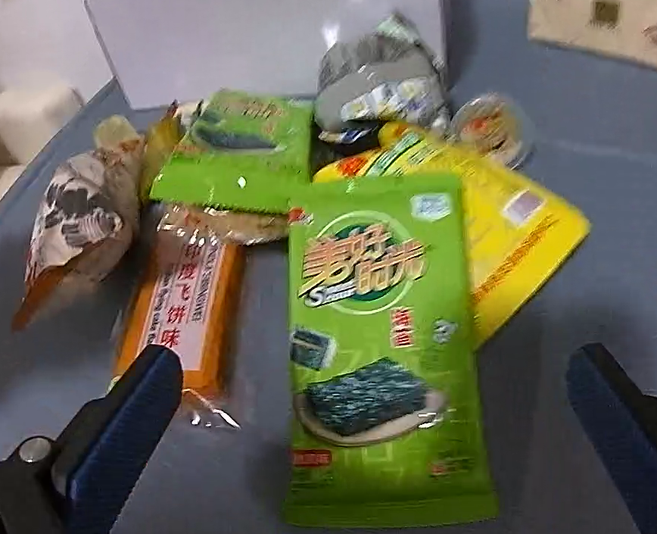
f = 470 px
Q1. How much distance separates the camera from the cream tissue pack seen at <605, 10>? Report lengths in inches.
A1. 11 in

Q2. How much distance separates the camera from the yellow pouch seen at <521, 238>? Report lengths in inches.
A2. 8 in

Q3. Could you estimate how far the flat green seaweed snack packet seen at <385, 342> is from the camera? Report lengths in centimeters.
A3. 17 cm

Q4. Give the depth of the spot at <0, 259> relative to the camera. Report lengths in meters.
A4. 0.30 m

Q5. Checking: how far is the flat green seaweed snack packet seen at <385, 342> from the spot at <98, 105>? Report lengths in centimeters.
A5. 40 cm

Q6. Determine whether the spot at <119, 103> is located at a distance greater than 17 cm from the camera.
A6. Yes

